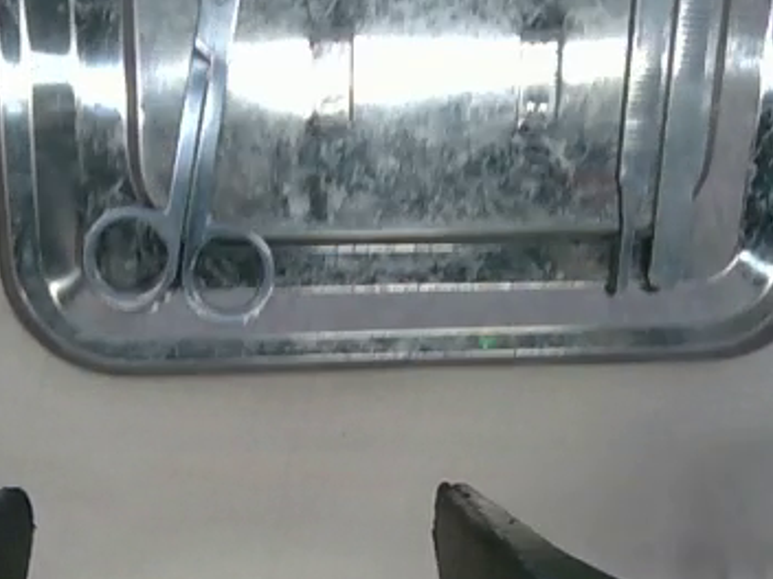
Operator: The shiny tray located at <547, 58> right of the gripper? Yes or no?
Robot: yes
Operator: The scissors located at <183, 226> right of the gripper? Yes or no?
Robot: no
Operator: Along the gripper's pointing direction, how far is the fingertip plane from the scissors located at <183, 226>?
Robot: 11.1 centimeters
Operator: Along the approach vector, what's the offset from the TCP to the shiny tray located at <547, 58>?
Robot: 14.5 centimeters
